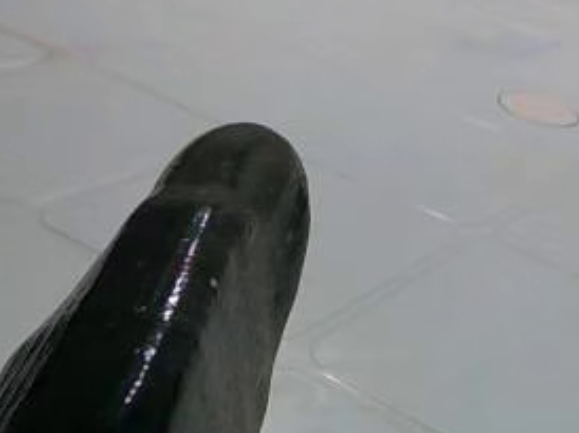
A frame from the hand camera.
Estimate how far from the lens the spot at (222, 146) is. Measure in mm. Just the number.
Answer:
97
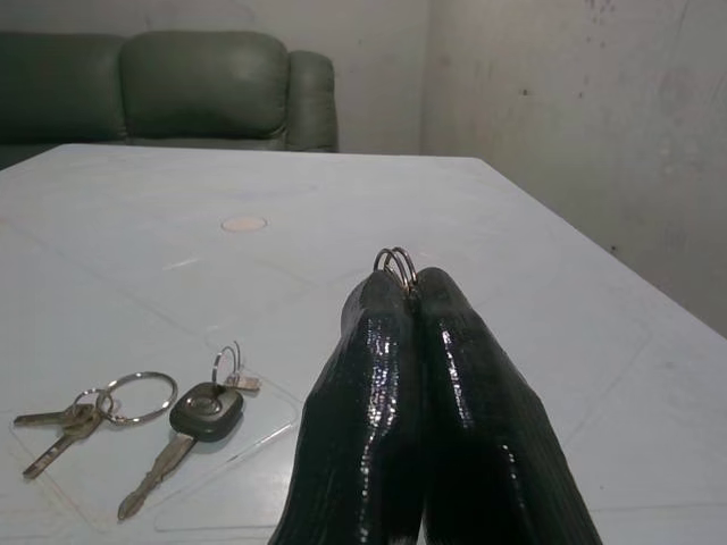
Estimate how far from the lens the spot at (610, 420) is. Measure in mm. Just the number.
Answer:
256
